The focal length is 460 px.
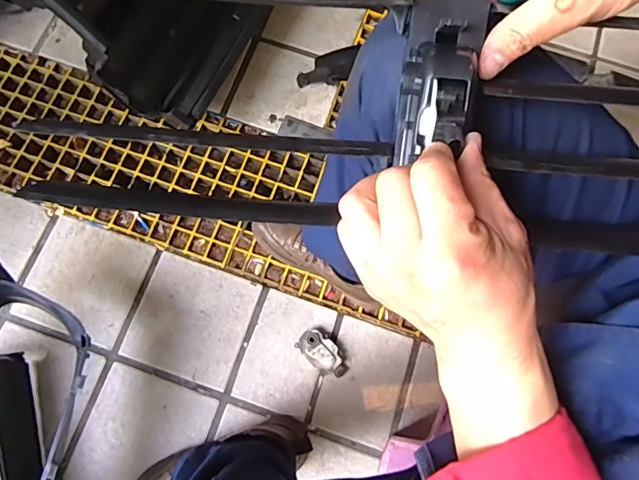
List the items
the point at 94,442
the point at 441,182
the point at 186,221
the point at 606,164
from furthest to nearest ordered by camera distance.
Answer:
1. the point at 186,221
2. the point at 94,442
3. the point at 606,164
4. the point at 441,182

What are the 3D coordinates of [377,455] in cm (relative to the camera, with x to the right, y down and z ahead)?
(9.9, 36.8, 79.2)

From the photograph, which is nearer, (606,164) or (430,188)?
(430,188)

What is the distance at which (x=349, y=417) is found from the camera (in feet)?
2.636

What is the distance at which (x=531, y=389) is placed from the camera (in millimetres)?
268

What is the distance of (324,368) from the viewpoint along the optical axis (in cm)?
80.4

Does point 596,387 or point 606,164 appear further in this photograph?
point 606,164

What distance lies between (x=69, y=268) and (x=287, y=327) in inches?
16.93

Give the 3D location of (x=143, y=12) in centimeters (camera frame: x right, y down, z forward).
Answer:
(-33.9, -43.8, 86.4)

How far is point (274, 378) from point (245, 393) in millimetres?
57

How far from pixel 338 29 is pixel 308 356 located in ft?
2.347

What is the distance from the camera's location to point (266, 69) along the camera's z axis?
3.278ft

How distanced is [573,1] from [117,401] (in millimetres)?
811

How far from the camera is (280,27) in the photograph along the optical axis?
99.7 cm

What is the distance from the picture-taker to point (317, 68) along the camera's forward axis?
3.043 ft

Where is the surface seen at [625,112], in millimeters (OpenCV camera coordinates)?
(673, -281, 1052)

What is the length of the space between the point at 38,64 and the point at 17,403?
2.299 ft

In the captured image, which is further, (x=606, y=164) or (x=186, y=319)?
(x=186, y=319)

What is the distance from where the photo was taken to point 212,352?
80.8 cm

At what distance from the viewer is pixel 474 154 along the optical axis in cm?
27.8

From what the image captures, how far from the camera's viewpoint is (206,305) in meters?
0.822

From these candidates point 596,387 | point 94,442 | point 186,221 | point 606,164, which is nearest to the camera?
point 596,387

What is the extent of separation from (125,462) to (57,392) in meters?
0.172
